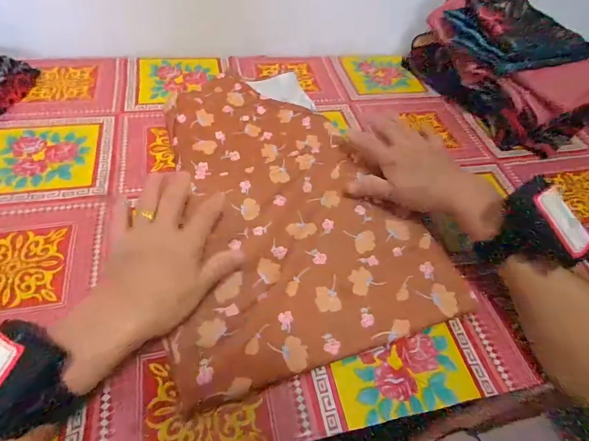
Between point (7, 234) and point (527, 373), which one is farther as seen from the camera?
point (7, 234)

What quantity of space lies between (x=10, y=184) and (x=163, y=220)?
0.691ft

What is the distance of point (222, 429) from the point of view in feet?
0.939

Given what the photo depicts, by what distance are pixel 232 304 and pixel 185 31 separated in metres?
0.653

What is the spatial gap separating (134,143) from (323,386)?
35.4 centimetres

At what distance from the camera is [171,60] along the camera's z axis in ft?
1.923

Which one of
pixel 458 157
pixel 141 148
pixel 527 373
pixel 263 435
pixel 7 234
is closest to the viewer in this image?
pixel 263 435

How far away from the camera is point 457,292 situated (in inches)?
14.12

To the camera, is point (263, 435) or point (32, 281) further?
point (32, 281)

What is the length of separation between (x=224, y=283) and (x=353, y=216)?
0.523ft

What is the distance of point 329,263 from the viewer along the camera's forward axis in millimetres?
376

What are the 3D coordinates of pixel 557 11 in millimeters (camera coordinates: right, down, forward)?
(385, -306, 553)

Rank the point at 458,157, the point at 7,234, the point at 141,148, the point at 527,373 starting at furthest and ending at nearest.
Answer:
the point at 458,157
the point at 141,148
the point at 7,234
the point at 527,373

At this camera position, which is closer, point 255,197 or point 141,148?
point 255,197

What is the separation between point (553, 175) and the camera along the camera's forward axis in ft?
1.638

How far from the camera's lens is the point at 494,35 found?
51.3 cm

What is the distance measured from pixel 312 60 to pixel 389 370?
49.0 centimetres

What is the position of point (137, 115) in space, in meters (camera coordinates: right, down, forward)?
(-0.208, -0.140, 0.501)

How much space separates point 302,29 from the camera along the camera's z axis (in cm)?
75.7

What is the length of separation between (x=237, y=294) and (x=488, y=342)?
9.09 inches

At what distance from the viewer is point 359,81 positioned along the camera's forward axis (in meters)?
0.597

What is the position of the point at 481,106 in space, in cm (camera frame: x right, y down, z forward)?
(26.9, -16.4, 54.3)

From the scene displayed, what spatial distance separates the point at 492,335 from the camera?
345 mm
